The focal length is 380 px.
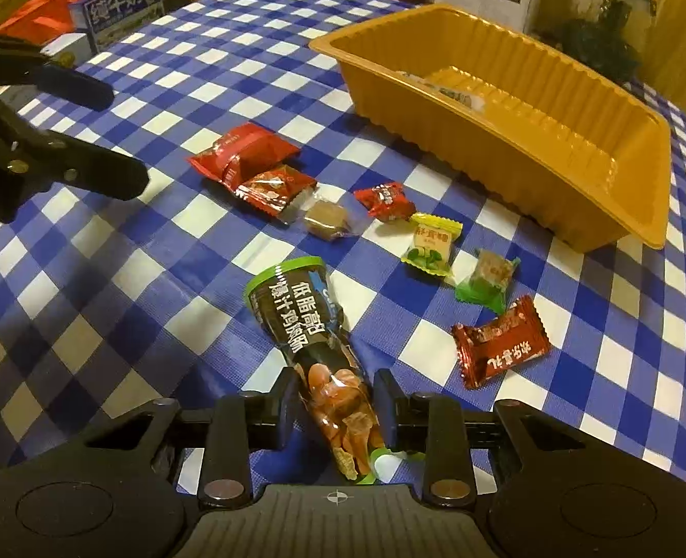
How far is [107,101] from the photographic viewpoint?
0.619ft

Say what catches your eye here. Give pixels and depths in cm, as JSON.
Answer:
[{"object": "long dark sausage pack", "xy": [309, 341], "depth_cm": 15.6}]

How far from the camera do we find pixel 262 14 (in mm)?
422

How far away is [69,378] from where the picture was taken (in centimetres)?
16.9

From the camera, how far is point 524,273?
0.729 ft

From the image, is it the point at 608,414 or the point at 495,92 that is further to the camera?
the point at 495,92

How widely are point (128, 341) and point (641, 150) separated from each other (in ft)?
1.375

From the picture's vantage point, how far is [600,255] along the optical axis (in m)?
0.235

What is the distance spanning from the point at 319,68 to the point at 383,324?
277 mm

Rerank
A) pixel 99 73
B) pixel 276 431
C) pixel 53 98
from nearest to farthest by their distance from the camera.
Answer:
pixel 276 431, pixel 53 98, pixel 99 73

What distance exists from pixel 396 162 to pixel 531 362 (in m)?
0.163

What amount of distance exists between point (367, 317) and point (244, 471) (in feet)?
0.470

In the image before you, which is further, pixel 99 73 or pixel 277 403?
pixel 99 73

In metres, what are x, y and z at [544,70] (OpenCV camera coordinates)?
(0.198, -0.205, 0.302)

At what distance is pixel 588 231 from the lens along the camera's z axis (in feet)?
0.687

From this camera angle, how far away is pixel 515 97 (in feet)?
1.107

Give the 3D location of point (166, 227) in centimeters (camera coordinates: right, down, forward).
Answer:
(-11.2, -3.3, 22.7)

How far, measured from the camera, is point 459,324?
19.2 centimetres
